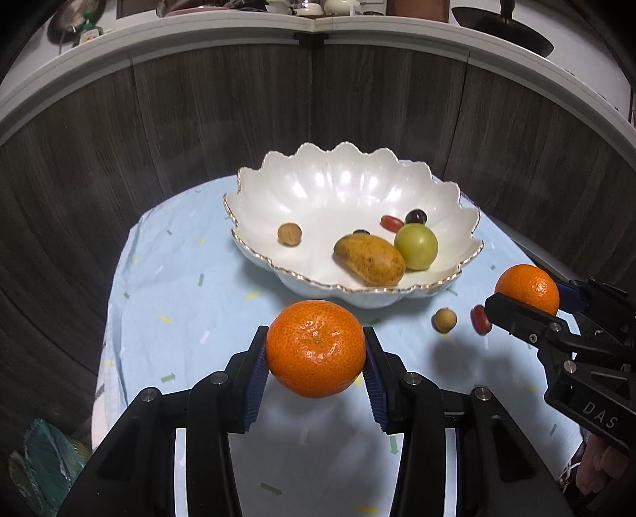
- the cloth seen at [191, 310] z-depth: 215 mm.
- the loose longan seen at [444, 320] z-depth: 200 mm.
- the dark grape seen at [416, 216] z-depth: 282 mm.
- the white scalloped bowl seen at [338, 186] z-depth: 349 mm.
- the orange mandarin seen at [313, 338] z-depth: 92 mm.
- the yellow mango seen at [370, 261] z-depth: 216 mm.
